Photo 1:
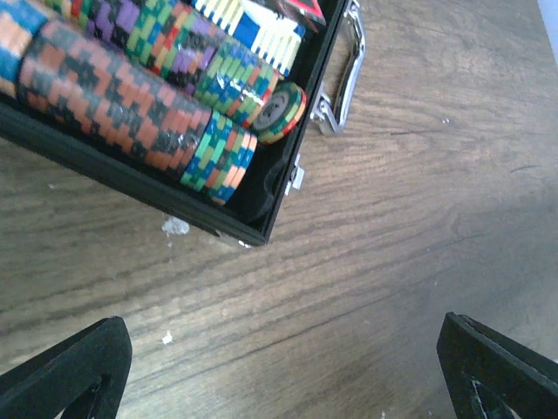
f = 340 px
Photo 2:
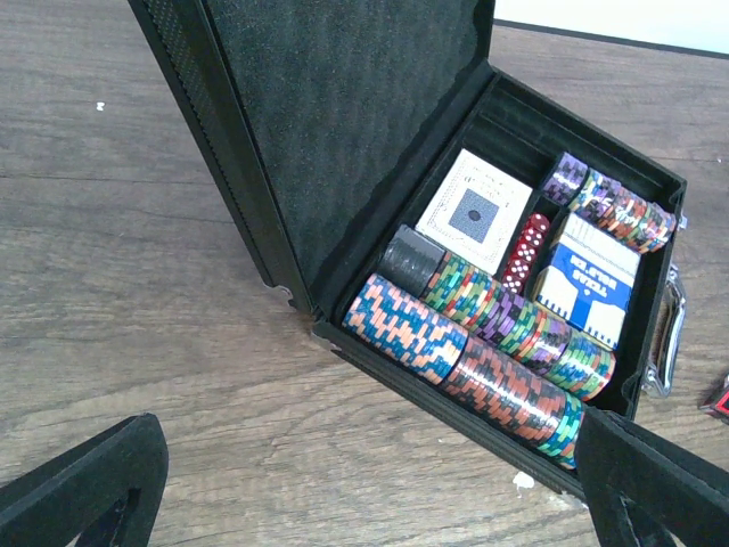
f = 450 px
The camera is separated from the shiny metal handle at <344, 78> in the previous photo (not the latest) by 26.1 cm.
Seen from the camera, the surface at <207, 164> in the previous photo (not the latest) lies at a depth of 15.3 cm.
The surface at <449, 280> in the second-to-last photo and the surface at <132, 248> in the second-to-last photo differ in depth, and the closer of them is the surface at <132, 248> in the second-to-last photo.
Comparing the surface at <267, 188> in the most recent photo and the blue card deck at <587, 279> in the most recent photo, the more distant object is the blue card deck at <587, 279> in the most recent photo.
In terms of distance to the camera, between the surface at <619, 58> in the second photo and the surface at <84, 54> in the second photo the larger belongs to the surface at <619, 58> in the second photo.
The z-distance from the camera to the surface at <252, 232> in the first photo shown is 16.7 cm.
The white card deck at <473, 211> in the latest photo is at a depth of 32.9 cm.
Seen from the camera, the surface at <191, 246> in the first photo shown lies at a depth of 18.4 cm.
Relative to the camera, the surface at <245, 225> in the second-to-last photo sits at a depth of 16.7 cm.
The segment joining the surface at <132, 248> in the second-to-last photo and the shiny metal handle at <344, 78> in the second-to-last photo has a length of 19.4 cm.
